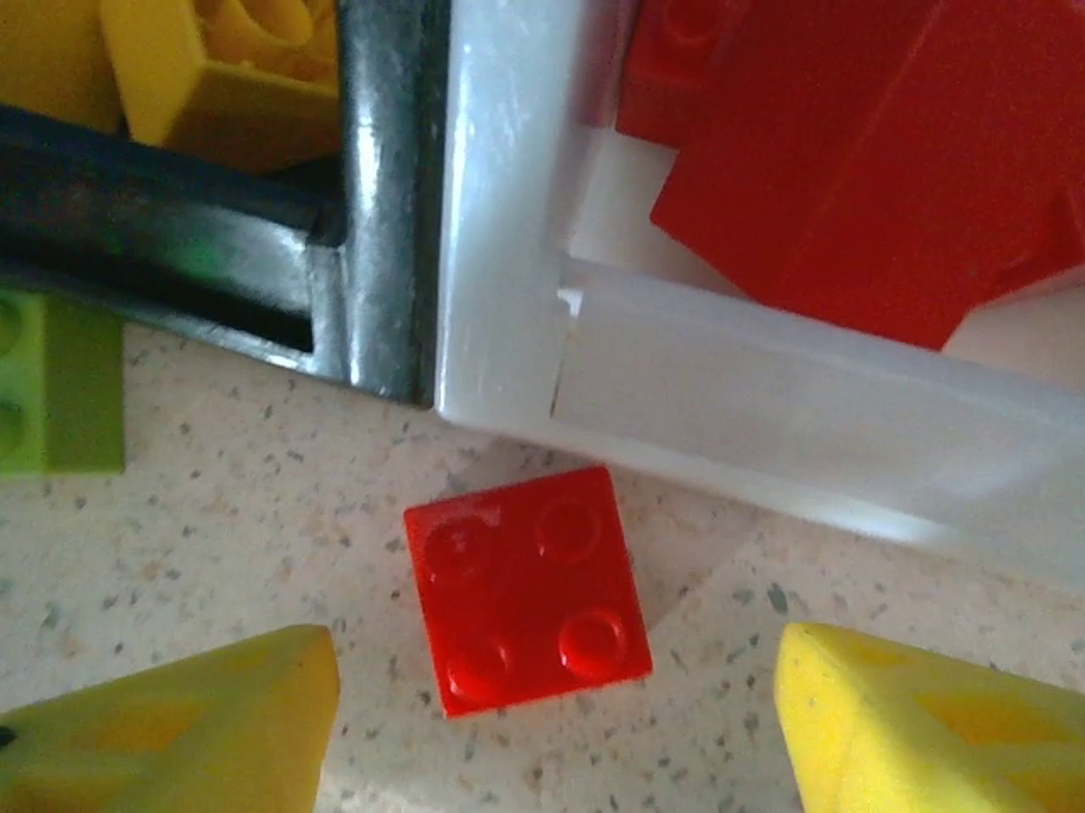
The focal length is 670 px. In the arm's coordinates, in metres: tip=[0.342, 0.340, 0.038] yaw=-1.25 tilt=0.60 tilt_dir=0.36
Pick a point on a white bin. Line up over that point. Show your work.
White bin: at (509, 204)
Spot straight below the gripper: (554, 659)
Offset right in the picture ≈ -0.002 m
Offset up in the picture ≈ 0.050 m
Picture right, in the arm's axes = (cos(yaw), sin(yaw)) = (cos(-1.25), sin(-1.25)) = (0.315, -0.949)
Picture up, in the arm's axes = (-sin(yaw), cos(yaw)) = (0.949, 0.315)
Move = offset right * picture right + offset up * picture up = -0.002 * (0.315, -0.949) + 0.050 * (0.949, 0.315) = (0.047, 0.018) m
New position = tip + move = (0.342, 0.340) + (0.047, 0.018) = (0.389, 0.358) m
Distance to move = sqrt(0.047^2 + 0.018^2) = 0.050 m
Lined up before the move (within 0.02 m)? 0.050 >= 0.02, so no
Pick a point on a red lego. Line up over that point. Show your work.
Red lego: at (526, 588)
Spot straight below the gripper: (554, 659)
Offset right in the picture ≈ -0.004 m
Offset up in the picture ≈ 0.010 m
Picture right, in the arm's axes = (cos(yaw), sin(yaw)) = (cos(-1.25), sin(-1.25)) = (0.315, -0.949)
Picture up, in the arm's axes = (-sin(yaw), cos(yaw)) = (0.949, 0.315)
Move = offset right * picture right + offset up * picture up = -0.004 * (0.315, -0.949) + 0.010 * (0.949, 0.315) = (0.008, 0.007) m
New position = tip + move = (0.342, 0.340) + (0.008, 0.007) = (0.350, 0.347) m
Distance to move = sqrt(0.008^2 + 0.007^2) = 0.011 m
Lined up before the move (within 0.02 m)? 0.011 < 0.02, so yes
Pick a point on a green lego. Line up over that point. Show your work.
Green lego: at (60, 381)
Spot straight below the gripper: (554, 659)
Offset right in the picture ≈ -0.079 m
Offset up in the picture ≈ 0.041 m
Picture right, in the arm's axes = (cos(yaw), sin(yaw)) = (cos(-1.25), sin(-1.25)) = (0.315, -0.949)
Picture up, in the arm's axes = (-sin(yaw), cos(yaw)) = (0.949, 0.315)
Move = offset right * picture right + offset up * picture up = -0.079 * (0.315, -0.949) + 0.041 * (0.949, 0.315) = (0.014, 0.088) m
New position = tip + move = (0.342, 0.340) + (0.014, 0.088) = (0.356, 0.428) m
Distance to move = sqrt(0.014^2 + 0.088^2) = 0.089 m
Lined up before the move (within 0.02 m)? 0.089 >= 0.02, so no
